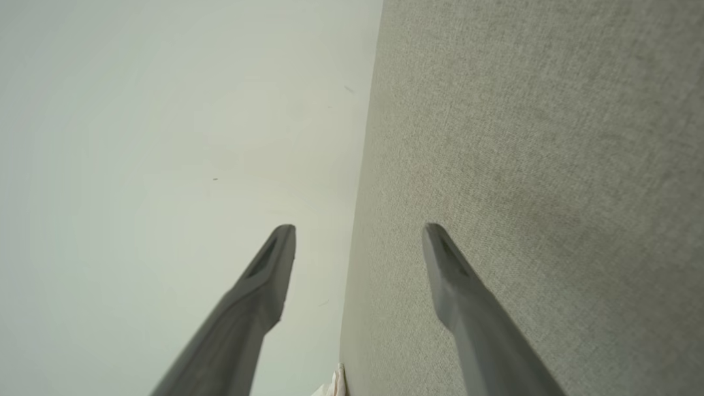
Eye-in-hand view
**Question:** How much more depth does the point at (305, 366) have than the point at (577, 104)?
**Answer:** I'd say 0.904m.

**Question:** Could you figure out which of the point at (30, 85) and the point at (524, 95) is farther away?
**Answer:** That would be the point at (30, 85).

**Question:** Give me the direct distance from the point at (54, 364) to the point at (245, 373).
**Answer:** Estimated: 1.156m.

**Question:** What is the distance between the point at (464, 103) and the point at (524, 95), measured point to point?
**Answer:** Close to 0.040m.

**Question:** Give the depth of the point at (245, 373) relative to the camera.
**Answer:** Its depth is about 0.071m.

**Question:** As seen in the photo, which lies farther from the camera: the point at (54, 364) or the point at (464, 103)?
**Answer:** The point at (54, 364) is the farther one.

